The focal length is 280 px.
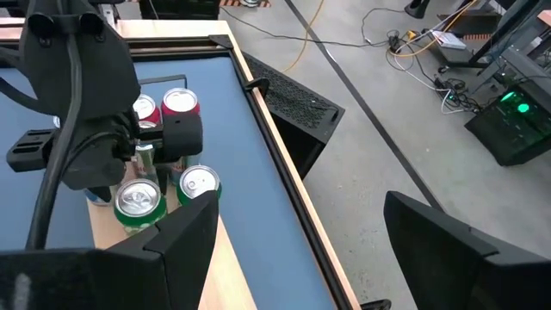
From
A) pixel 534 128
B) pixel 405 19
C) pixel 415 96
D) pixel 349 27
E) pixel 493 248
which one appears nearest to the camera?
pixel 493 248

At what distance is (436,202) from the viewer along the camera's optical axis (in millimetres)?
1856

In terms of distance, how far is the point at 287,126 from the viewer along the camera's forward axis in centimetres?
113.7

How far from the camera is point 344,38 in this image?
2746 millimetres

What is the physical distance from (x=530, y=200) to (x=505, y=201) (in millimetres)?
269

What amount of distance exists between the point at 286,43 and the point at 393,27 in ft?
4.80

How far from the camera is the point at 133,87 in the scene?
205 millimetres

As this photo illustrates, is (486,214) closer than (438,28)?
Yes

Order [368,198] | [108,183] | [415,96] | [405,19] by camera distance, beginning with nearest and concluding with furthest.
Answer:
[108,183] → [368,198] → [415,96] → [405,19]

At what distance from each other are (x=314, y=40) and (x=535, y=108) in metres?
1.81

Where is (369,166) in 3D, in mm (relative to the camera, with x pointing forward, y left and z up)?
(1885, -613, -69)

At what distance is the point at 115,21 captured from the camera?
29.93 inches

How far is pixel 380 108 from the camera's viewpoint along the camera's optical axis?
7.446 feet

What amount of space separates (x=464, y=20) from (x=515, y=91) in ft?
4.93

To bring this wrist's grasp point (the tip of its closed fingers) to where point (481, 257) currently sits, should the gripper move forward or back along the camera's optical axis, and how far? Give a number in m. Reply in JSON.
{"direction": "back", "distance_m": 0.049}

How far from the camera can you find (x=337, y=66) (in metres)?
2.44

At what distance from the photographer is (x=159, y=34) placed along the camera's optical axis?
79.2 cm

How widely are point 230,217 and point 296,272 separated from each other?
6.47 inches

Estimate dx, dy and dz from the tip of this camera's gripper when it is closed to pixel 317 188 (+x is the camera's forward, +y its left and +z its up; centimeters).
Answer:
(157.5, -21.8, -17.3)

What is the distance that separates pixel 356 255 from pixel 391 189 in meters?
0.55

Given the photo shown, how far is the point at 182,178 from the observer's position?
1.302ft

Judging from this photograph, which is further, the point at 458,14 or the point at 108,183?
the point at 458,14

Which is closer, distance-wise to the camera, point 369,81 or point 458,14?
point 369,81

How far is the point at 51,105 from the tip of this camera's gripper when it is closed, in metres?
0.18

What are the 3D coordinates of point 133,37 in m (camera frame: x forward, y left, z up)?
(0.757, 0.400, 0.327)

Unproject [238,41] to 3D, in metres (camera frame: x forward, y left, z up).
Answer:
(2.314, 0.338, 0.957)

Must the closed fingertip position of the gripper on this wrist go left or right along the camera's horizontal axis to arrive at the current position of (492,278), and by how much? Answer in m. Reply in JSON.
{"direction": "right", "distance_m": 0.033}
